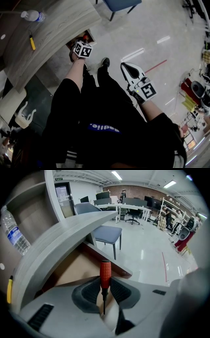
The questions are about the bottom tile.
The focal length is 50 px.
the open drawer at 77,268 depth	0.153 meters.
point 61,270 depth	0.128 meters.
point 122,249 depth	0.978 meters.
the screwdriver at 105,271 depth	0.103 meters.
point 134,260 depth	0.802 meters.
